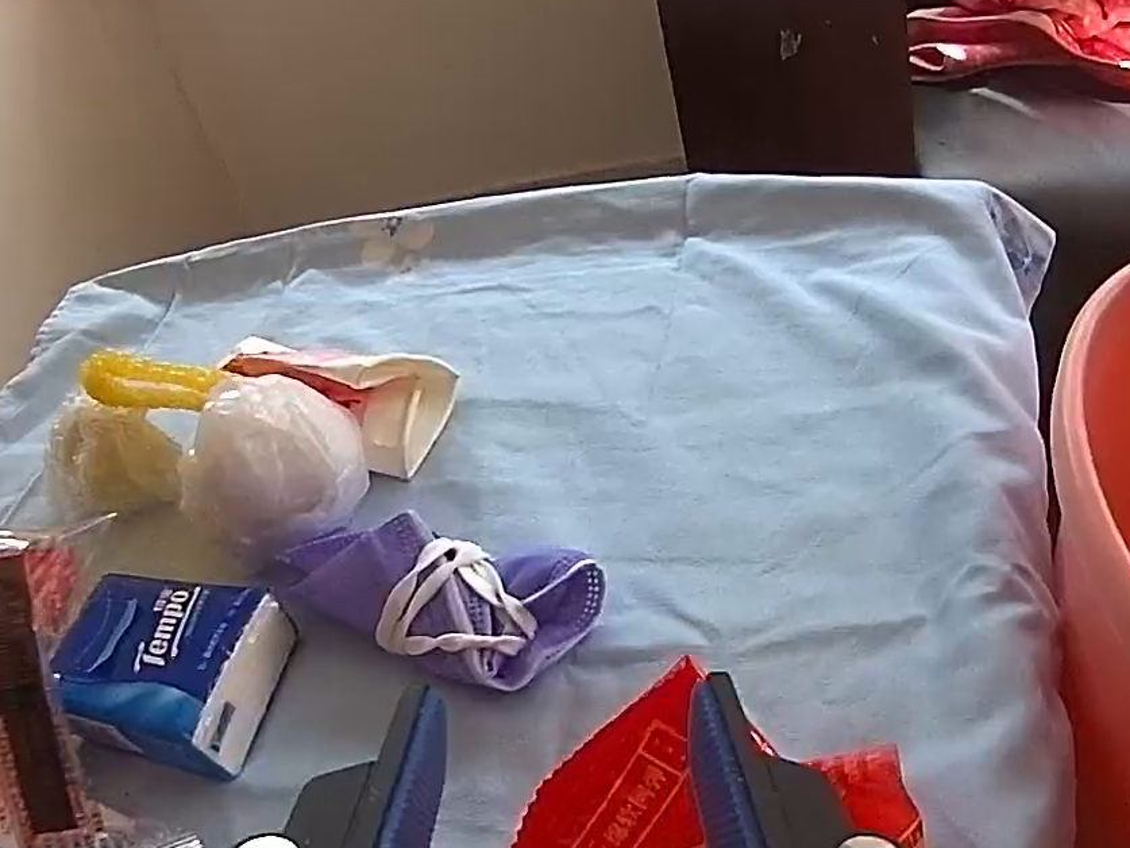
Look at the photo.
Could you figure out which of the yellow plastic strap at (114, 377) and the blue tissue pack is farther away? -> I think the yellow plastic strap.
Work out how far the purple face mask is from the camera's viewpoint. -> I'd estimate 209mm.
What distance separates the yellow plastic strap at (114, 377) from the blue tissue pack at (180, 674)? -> Straight line: 106mm.
